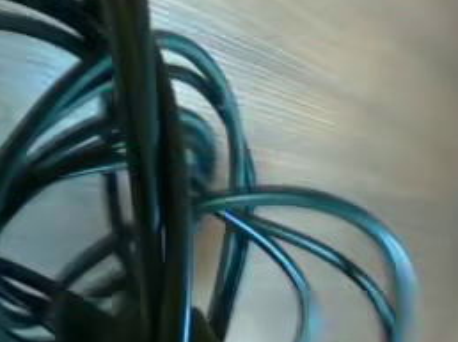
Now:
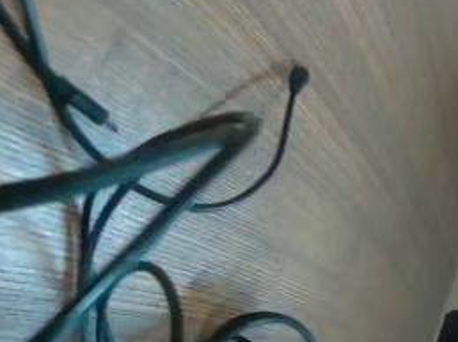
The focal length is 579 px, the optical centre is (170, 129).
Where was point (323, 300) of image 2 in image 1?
[347, 134]
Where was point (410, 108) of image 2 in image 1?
out of view
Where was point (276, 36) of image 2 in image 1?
out of view
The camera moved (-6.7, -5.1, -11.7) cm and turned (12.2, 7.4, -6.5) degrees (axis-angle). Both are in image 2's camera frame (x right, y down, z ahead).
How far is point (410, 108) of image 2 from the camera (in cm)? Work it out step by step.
Same point in image 1: out of view, so can't triangulate
Depth by eye ≈ 53.0 cm
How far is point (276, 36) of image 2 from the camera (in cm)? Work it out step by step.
Same point in image 1: out of view, so can't triangulate
Depth by eye ≈ 30.7 cm
